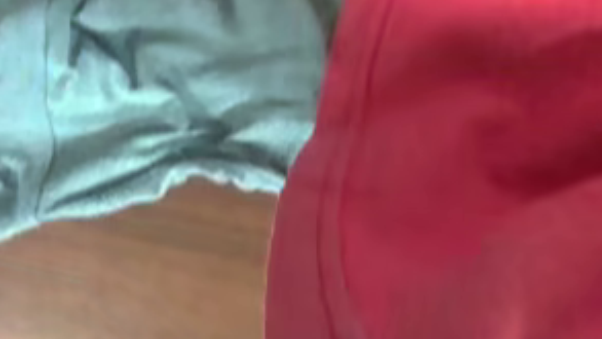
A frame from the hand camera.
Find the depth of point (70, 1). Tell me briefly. Somewhere near 272 mm.
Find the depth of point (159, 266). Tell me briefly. Somewhere near 298 mm.
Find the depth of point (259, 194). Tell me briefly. Somewhere near 291 mm.
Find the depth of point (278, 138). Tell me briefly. Somewhere near 277 mm.
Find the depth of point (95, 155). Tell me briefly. Somewhere near 284 mm.
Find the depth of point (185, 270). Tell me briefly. Somewhere near 297 mm.
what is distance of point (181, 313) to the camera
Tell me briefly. Roughly 299 mm.
